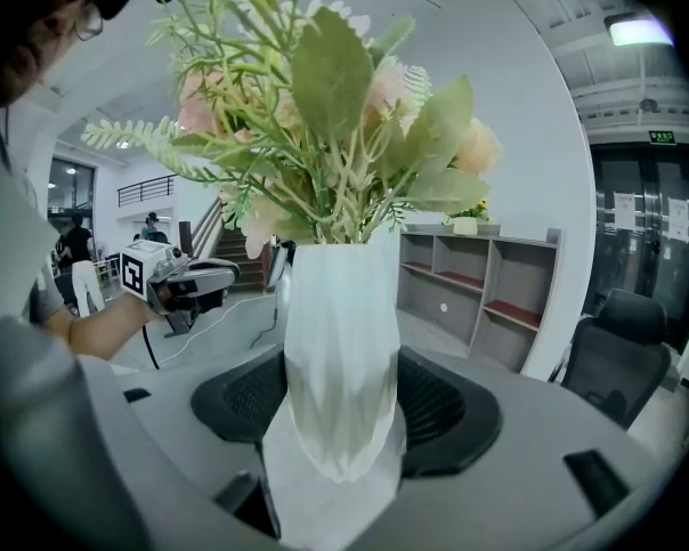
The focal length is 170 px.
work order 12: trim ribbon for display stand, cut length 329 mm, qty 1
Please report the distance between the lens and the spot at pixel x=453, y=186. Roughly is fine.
7 cm
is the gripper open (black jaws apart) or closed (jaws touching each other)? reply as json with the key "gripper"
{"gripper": "open"}
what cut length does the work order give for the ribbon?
329 mm
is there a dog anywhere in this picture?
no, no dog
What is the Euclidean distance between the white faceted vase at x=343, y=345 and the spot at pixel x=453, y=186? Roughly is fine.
9 cm
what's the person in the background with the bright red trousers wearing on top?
a dark top, but the trousers are white
